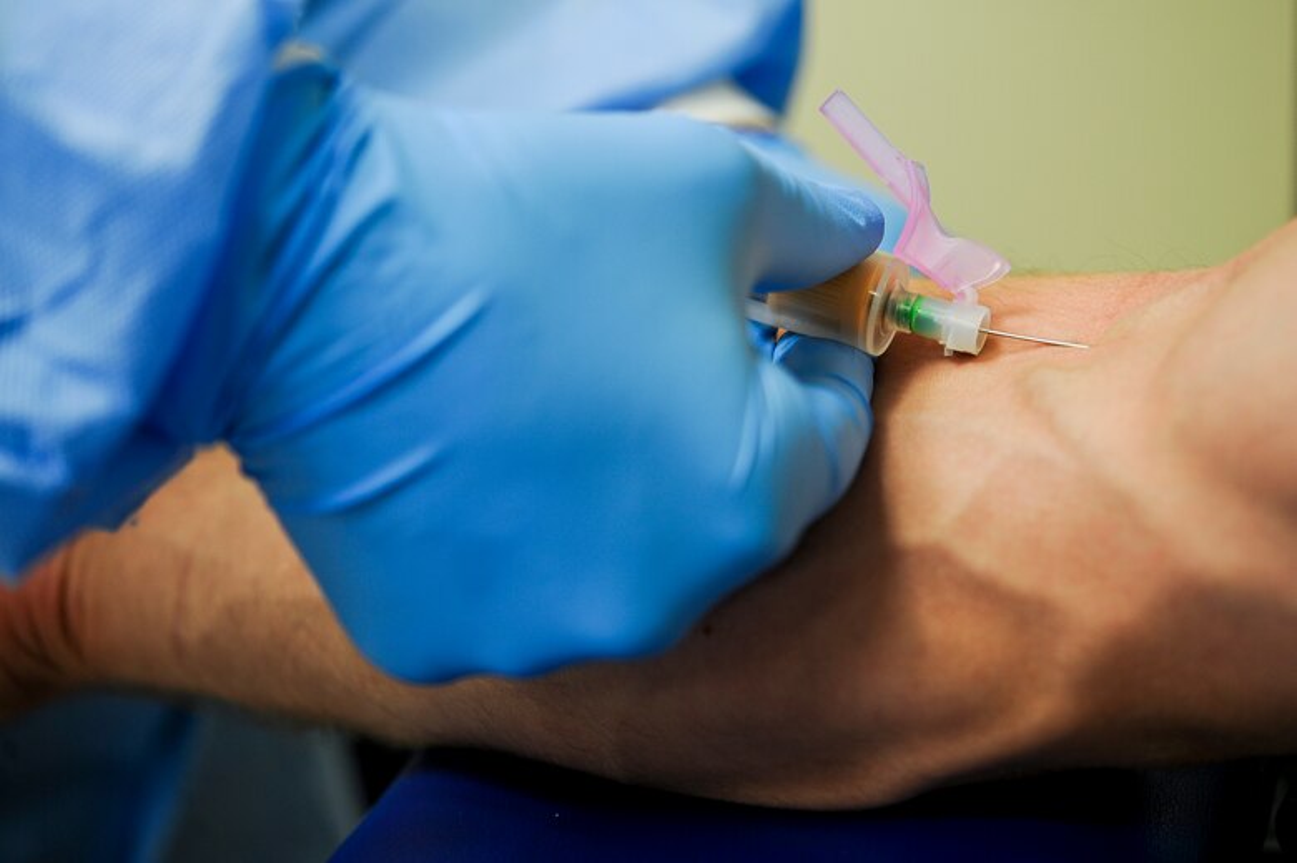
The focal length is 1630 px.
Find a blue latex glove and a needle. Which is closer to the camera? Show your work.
Blue latex glove: pixel (526, 373), depth ≈ 28.5 cm
Needle: pixel (1031, 338), depth ≈ 35.9 cm
Depths: 28.5 < 35.9
Closer to the camera: blue latex glove
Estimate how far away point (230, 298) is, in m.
0.273
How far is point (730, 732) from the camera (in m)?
0.349
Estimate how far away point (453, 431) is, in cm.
28.5
